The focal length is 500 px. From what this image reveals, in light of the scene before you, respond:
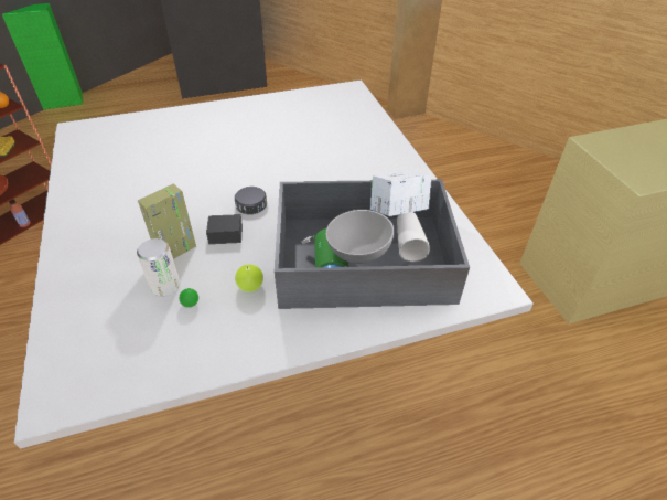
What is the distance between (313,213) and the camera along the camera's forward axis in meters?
1.289

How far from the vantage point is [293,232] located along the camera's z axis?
4.160 ft

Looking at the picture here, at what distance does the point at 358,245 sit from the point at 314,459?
1.001m

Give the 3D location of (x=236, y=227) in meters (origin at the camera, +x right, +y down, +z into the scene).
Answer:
(-0.237, -0.054, 1.222)

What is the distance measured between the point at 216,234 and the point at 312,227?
0.240 meters

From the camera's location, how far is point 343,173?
1.452 m

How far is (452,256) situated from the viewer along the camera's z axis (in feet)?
3.692

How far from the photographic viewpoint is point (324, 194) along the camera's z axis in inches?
49.13

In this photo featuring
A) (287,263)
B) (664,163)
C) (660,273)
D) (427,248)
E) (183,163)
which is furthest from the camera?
(660,273)

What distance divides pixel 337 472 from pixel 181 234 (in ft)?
3.487

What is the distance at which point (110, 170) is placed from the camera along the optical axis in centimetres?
145.4

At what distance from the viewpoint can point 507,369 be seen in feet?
6.730

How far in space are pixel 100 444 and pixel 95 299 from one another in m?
0.973

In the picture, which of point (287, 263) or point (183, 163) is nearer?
point (287, 263)

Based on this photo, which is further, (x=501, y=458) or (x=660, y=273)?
(x=660, y=273)

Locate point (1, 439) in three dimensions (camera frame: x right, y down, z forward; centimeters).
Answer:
(-121.1, 69.2, 182.0)

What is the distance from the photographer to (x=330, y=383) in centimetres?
199.7
